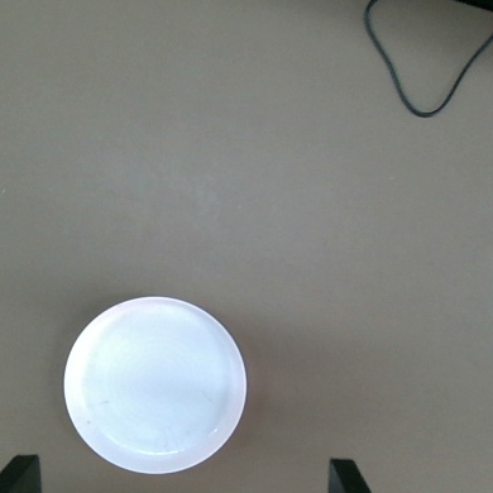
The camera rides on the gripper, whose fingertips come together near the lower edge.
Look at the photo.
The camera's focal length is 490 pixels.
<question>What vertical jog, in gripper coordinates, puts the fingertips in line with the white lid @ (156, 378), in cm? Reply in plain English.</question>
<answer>The TCP, moving up or down in the end effector's frame to center on the white lid @ (156, 378), needs to go 7.0 centimeters down.</answer>
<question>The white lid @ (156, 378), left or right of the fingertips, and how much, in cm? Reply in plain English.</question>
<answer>Seen from the wrist camera, the white lid @ (156, 378) is offset from the fingertips by 5.4 centimeters to the left.</answer>
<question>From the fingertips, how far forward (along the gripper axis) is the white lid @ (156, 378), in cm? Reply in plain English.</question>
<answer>The along-axis distance from the fingertips to the white lid @ (156, 378) works out to 34.1 centimeters.</answer>
